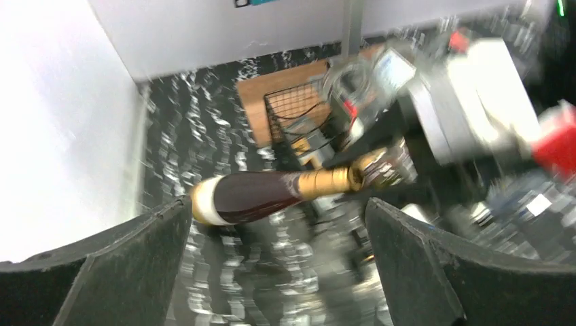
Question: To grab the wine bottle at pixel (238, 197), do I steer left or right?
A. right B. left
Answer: B

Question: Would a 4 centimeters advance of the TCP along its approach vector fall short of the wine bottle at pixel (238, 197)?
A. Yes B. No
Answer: A

